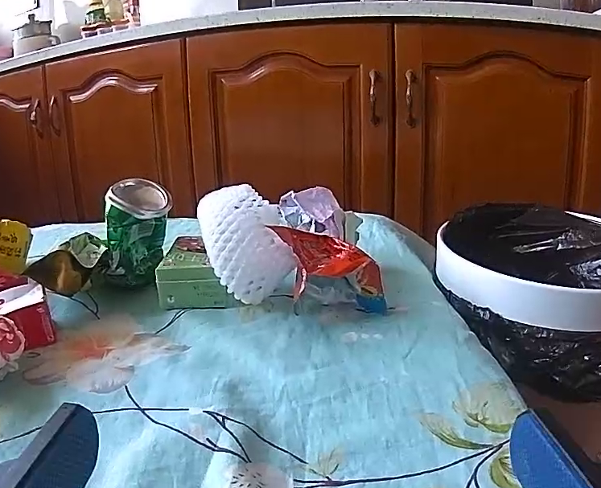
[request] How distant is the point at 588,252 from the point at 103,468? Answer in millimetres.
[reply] 422
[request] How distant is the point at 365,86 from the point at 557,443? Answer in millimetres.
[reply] 928
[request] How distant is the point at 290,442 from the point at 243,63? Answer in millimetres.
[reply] 927
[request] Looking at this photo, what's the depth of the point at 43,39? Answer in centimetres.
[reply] 162.6
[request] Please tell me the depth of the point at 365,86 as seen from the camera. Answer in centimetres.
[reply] 94.1
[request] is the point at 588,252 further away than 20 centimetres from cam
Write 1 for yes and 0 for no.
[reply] 1
